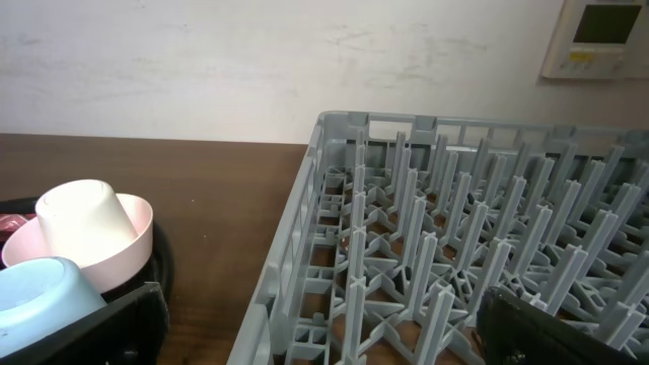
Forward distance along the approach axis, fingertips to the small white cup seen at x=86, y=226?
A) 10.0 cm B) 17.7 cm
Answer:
B)
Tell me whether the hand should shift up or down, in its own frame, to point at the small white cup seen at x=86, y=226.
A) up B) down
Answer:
B)
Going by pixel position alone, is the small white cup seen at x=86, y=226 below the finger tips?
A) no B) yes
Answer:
A)
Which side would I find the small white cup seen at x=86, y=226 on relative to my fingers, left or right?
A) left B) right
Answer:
A)
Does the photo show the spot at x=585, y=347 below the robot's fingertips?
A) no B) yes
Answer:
B)
